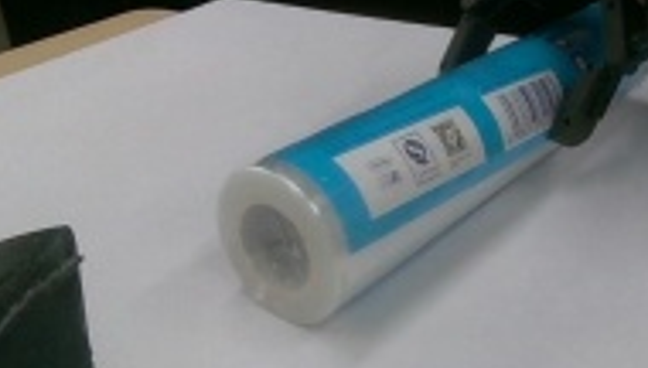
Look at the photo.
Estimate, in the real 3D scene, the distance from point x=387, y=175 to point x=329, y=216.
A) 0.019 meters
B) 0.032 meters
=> B) 0.032 meters
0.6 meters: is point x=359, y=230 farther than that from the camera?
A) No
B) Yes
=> A) No
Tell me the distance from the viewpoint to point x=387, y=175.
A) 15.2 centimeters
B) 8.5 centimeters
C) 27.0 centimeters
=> C) 27.0 centimeters
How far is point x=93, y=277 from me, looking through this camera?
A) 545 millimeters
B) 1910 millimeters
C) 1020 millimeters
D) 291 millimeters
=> D) 291 millimeters
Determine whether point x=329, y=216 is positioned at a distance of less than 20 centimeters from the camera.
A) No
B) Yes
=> A) No
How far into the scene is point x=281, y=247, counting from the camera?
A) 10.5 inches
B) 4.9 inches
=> A) 10.5 inches
